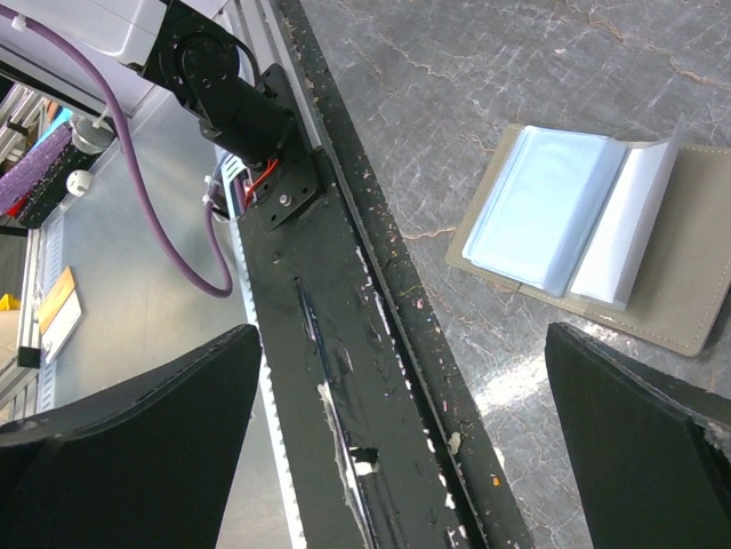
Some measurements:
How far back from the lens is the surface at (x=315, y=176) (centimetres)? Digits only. 42.9
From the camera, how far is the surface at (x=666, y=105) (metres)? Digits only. 0.267
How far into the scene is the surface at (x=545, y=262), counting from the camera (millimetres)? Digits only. 273
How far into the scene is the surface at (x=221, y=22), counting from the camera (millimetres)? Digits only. 670
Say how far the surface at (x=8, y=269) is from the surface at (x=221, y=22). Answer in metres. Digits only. 3.507
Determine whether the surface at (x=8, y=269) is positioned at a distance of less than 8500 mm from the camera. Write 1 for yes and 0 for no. 1
